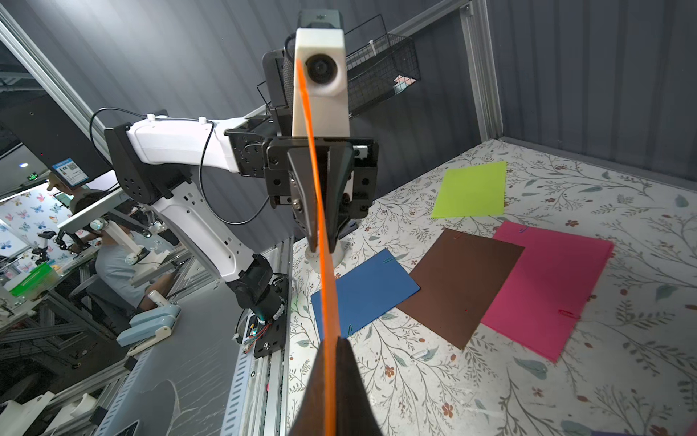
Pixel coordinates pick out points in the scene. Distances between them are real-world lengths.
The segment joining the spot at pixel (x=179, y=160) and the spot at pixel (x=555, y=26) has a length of 75.7 cm.
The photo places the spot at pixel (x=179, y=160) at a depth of 36.8 cm.
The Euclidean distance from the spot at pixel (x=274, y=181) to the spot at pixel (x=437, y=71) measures 70.2 cm.
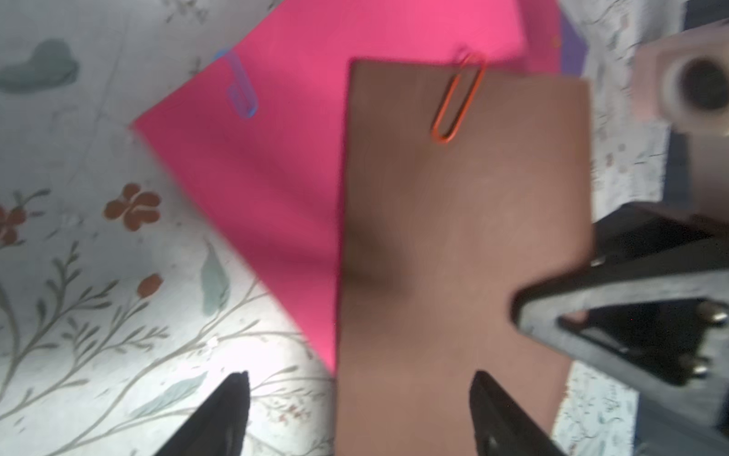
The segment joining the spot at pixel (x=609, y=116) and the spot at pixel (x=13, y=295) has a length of 49.2 cm.
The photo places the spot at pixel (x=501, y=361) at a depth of 14.2 cm.
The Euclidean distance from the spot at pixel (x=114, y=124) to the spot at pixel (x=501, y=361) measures 18.1 cm.
